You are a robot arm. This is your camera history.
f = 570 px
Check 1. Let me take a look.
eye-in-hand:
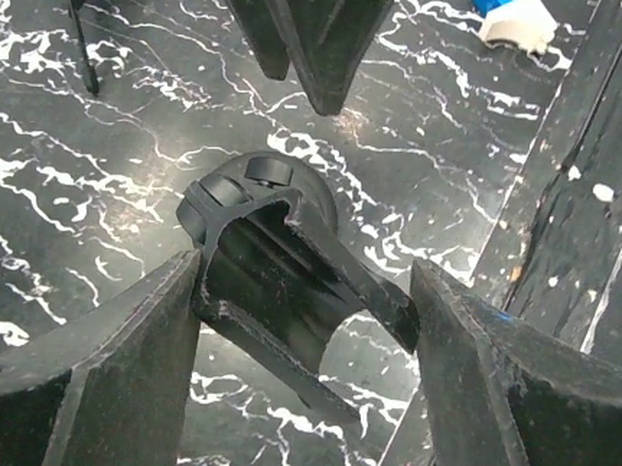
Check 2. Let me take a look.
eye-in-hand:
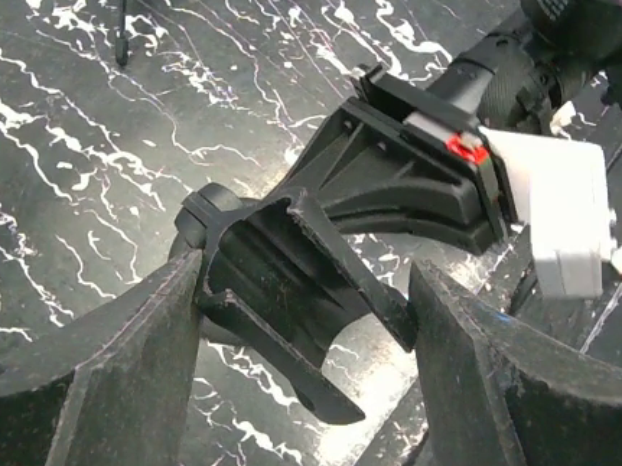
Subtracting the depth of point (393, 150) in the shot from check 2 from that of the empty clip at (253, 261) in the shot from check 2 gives -12.3 cm.
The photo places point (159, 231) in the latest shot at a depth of 45.4 cm.
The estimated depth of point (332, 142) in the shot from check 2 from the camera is 30.7 cm.
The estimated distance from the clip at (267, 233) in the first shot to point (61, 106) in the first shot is 41.8 cm.
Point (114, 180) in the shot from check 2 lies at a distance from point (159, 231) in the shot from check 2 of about 5.7 cm.
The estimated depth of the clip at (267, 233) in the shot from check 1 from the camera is 14.9 cm.
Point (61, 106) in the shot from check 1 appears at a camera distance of 49.3 cm.
